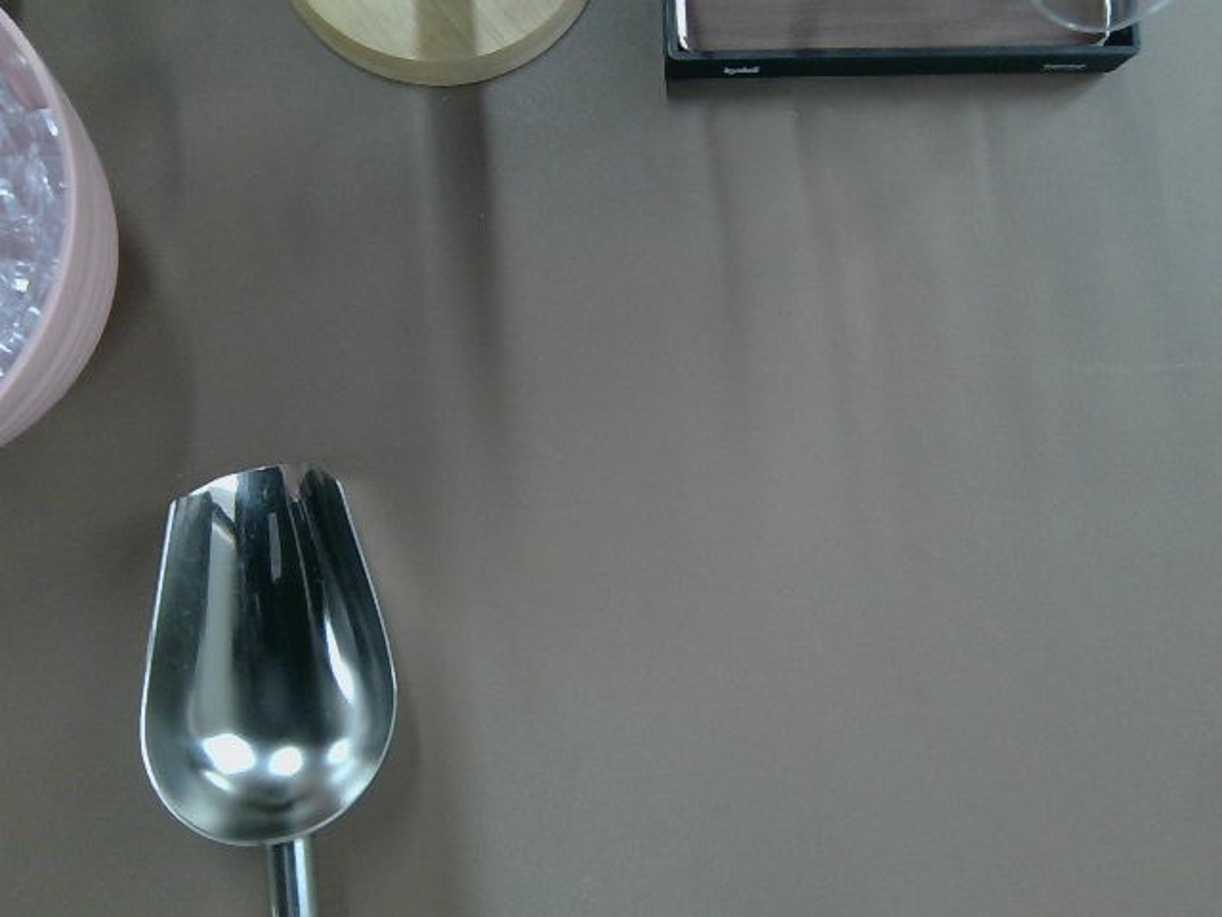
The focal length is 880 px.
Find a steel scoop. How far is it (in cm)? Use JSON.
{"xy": [270, 673], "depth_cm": 34.6}
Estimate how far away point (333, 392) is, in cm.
38.4
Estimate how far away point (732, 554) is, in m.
0.39
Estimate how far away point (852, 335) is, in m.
0.40
